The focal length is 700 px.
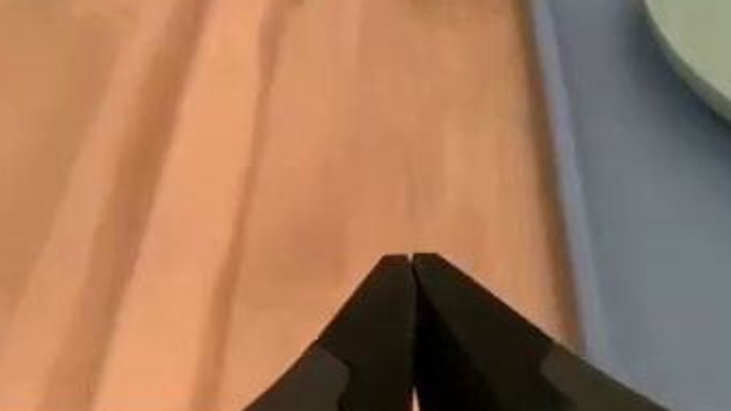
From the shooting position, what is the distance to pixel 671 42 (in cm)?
34.9

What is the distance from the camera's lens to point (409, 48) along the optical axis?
396 millimetres

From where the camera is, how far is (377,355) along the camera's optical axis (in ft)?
0.234

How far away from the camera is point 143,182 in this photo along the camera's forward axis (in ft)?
1.112

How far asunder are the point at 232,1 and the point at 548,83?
19.8 cm

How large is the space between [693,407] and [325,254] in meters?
0.159

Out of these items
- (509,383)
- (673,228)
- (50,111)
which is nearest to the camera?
(509,383)

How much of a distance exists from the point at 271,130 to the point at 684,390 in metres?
0.219

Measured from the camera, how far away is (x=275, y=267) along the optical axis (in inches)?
12.29

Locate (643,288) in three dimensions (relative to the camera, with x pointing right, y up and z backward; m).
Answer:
(0.118, -0.035, -0.305)

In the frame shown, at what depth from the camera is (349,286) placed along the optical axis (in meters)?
0.307

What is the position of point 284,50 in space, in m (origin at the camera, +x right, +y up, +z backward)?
(-0.047, 0.089, -0.395)

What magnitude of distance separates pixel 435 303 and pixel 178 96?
31.5 centimetres

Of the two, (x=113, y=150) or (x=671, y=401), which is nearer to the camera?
(x=671, y=401)

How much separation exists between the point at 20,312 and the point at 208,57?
0.561ft

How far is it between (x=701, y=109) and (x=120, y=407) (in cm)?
31.2

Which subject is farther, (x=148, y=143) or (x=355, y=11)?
(x=355, y=11)

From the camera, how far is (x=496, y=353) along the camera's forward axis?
0.073 meters

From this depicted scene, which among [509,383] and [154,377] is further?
[154,377]

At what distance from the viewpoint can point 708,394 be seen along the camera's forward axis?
27.9 cm

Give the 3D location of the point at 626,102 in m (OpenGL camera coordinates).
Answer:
(0.136, 0.054, -0.368)

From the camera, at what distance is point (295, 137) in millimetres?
356

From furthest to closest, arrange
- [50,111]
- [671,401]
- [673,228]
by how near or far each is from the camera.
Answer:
[50,111]
[673,228]
[671,401]
